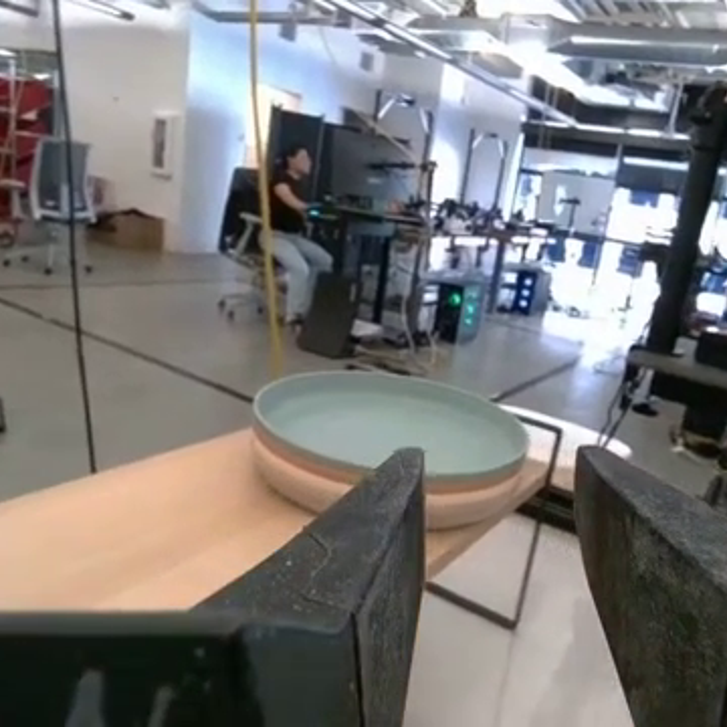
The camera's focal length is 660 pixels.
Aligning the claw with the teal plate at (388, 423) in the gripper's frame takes 2 inches to the left and 6 inches down.
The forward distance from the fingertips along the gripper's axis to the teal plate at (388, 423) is 14 inches.
